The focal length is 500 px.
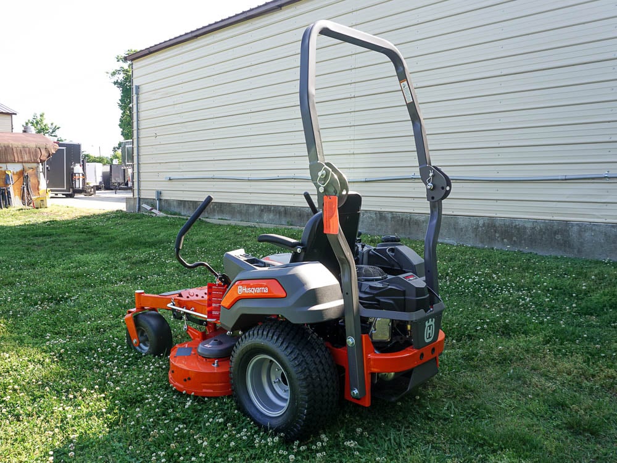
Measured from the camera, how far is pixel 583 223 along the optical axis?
713cm

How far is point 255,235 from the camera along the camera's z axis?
9.94 meters

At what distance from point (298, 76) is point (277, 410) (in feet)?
29.4

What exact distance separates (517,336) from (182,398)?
2.96 m

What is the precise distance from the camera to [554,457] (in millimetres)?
2785

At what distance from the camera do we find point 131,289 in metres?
6.45

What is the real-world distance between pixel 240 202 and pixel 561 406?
988cm

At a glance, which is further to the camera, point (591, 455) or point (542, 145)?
point (542, 145)

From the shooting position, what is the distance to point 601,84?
6957 mm

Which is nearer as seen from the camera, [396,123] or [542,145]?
[542,145]

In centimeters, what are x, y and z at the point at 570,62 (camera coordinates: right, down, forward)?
(376, -242, 718)

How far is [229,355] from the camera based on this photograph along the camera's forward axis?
349 cm

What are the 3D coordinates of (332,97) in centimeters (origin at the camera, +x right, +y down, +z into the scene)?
(48, -270, 1010)

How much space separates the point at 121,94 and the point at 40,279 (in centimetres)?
4244

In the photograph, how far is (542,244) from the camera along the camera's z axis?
24.6ft

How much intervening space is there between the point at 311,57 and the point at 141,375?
269cm

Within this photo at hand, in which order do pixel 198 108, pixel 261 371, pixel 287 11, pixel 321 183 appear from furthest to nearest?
pixel 198 108, pixel 287 11, pixel 261 371, pixel 321 183

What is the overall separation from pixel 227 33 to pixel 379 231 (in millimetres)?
6576

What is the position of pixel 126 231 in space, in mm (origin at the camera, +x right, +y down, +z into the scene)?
(-4157, -7, 11414)

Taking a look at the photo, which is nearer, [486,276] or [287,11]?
[486,276]

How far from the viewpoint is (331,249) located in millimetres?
3342

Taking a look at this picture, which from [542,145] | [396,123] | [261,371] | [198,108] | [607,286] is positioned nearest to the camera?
[261,371]

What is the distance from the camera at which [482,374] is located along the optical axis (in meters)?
3.85
